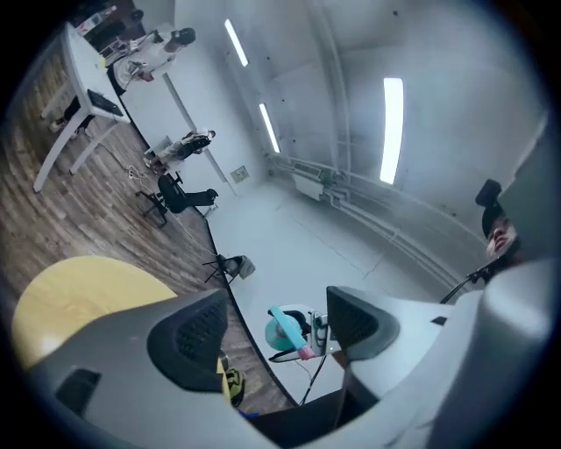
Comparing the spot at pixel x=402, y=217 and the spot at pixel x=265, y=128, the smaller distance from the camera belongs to the spot at pixel x=402, y=217.
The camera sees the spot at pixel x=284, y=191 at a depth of 4.3 m.
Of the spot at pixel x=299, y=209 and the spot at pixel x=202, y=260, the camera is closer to the spot at pixel x=202, y=260.
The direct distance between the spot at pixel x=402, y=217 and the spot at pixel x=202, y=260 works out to 4.2 m.
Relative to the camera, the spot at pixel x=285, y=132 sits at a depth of 3.3 m.
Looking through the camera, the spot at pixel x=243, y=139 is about 3.8 m away.
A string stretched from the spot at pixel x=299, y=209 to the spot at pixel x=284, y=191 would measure 1.0 m.
